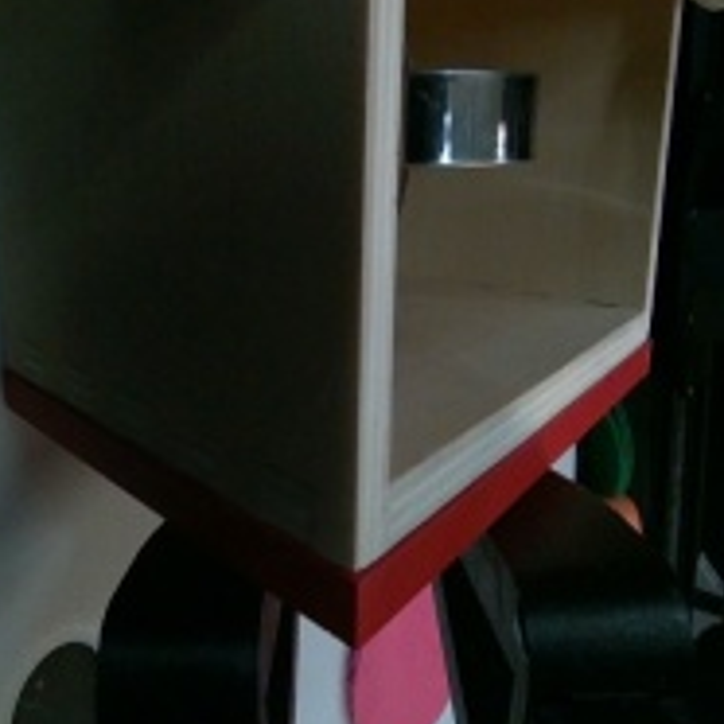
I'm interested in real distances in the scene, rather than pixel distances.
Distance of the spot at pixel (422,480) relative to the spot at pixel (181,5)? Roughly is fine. Approximately 0.05 m.
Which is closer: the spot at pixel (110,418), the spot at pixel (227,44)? Closer: the spot at pixel (227,44)
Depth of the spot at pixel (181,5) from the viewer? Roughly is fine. Approximately 0.07 m.
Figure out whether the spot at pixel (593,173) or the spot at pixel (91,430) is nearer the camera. The spot at pixel (91,430) is the nearer one.
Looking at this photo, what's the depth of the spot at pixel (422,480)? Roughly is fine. Looks like 0.07 m.
